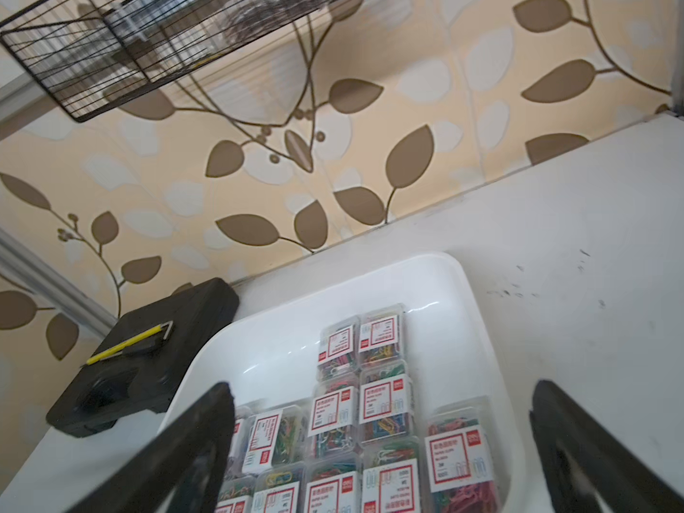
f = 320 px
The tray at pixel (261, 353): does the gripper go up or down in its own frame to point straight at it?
down
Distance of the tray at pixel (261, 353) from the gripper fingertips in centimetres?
41.2
